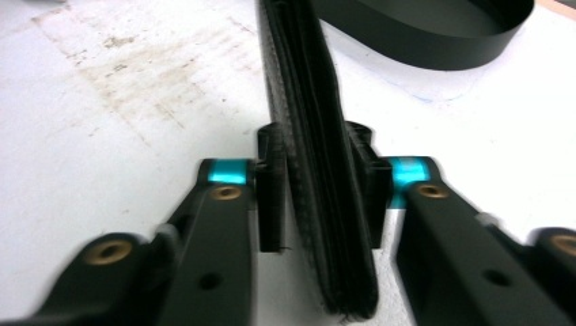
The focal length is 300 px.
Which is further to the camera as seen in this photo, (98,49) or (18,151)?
(98,49)

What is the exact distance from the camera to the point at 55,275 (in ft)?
0.445

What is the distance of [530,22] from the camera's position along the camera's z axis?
0.268 m

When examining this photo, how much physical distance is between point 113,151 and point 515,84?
11.18 inches

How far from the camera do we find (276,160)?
0.093 m

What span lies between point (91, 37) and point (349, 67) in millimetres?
201

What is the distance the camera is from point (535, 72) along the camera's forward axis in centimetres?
23.0

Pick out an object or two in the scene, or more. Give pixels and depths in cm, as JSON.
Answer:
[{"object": "wallet", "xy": [319, 129], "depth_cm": 8.0}, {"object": "tray", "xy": [442, 48], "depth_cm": 21.0}]

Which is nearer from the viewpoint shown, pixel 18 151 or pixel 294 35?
pixel 294 35

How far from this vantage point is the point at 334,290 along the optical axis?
8.3cm

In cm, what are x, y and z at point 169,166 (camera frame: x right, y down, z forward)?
(-6.8, 0.2, 16.9)

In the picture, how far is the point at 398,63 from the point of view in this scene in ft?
0.749

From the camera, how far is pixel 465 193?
0.169 m

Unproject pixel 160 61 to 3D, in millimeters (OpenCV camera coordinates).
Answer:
(-93, -74, 216)

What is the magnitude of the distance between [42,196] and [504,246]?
7.87 inches

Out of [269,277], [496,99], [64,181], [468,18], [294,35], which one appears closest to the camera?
[294,35]

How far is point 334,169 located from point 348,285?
0.108 feet

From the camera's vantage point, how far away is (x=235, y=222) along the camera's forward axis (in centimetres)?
6.6
